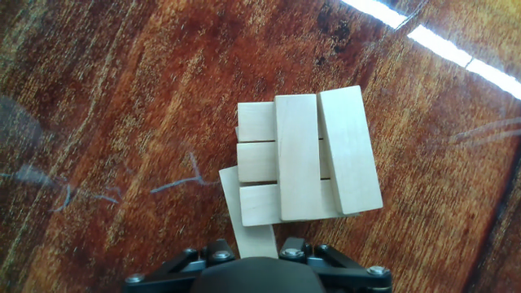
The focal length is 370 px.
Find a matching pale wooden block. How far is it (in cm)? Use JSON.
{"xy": [355, 185], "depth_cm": 22.1}
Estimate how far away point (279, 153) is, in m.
0.221
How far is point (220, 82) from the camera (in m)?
0.323
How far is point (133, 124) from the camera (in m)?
0.316
